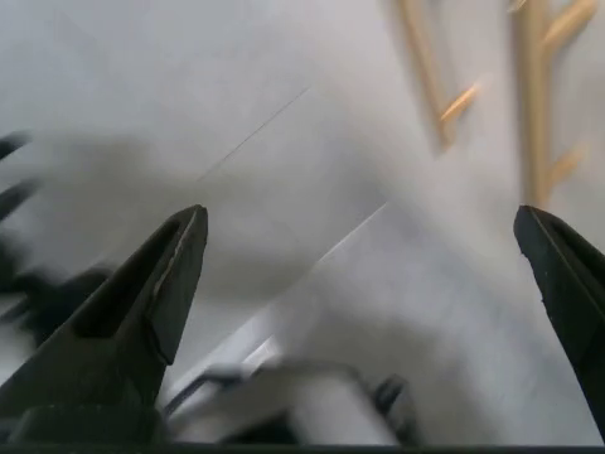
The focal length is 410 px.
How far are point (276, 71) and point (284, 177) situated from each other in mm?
201

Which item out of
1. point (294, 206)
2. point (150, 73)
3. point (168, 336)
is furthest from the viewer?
point (294, 206)

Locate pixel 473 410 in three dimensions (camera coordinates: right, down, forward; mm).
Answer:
(284, 305, 663)

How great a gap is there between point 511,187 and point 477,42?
5.35 inches

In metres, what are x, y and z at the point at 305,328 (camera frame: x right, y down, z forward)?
(0.009, 0.218, 0.891)

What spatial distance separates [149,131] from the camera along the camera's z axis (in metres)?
0.599

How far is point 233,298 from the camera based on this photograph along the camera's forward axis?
36.14 inches

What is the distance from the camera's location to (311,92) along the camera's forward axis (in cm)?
65.6

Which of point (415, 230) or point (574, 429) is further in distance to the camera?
point (415, 230)

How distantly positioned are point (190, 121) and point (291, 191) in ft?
0.784

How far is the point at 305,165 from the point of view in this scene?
75.8 centimetres

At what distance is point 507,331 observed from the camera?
2.265ft

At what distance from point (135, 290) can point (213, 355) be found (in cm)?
95.3

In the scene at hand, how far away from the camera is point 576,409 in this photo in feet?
1.954

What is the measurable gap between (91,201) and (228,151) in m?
0.216

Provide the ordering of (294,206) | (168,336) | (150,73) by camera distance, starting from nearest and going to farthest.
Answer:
(168,336) < (150,73) < (294,206)

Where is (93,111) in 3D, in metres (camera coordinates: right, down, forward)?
(-0.268, -0.150, 0.552)

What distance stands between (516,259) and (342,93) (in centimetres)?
28.9

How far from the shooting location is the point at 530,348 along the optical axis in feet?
2.167

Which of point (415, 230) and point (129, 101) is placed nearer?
point (129, 101)

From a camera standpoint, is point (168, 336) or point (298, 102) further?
point (298, 102)

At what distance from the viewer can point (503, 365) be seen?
0.670 meters

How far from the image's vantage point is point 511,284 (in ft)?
1.726
